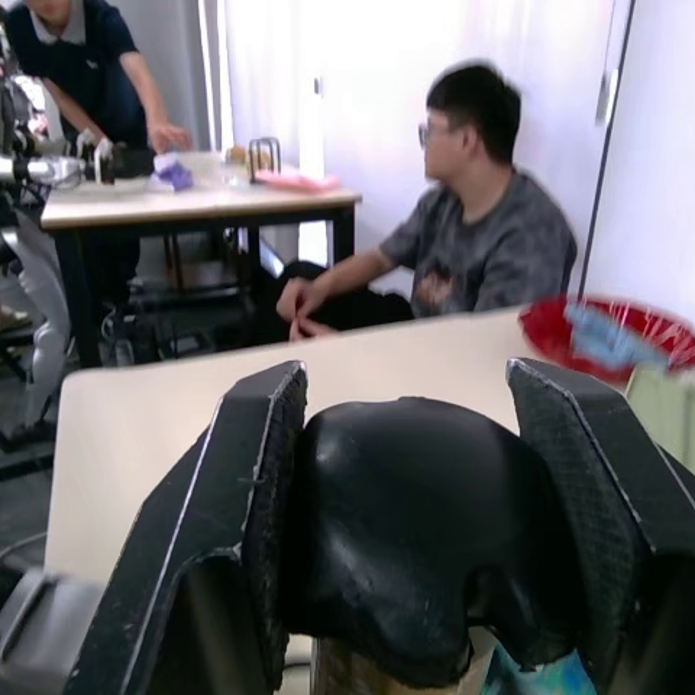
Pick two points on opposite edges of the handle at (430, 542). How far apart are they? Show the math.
Real span ≈ 3.6 cm
Endpoints: (285, 542), (572, 542)
Span in the image = 572 − 285 = 287 px
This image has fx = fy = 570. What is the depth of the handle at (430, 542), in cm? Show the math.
Depth = focal length × real span / span in the image = 570 × 3.6 / 287 = 7.1 cm
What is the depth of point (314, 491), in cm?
7.4
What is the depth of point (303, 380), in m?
0.094
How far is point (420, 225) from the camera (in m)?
1.371
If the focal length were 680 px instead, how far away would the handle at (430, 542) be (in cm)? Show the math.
Depth = focal length × real span / span in the image = 680 × 3.6 / 287 = 8.5 cm
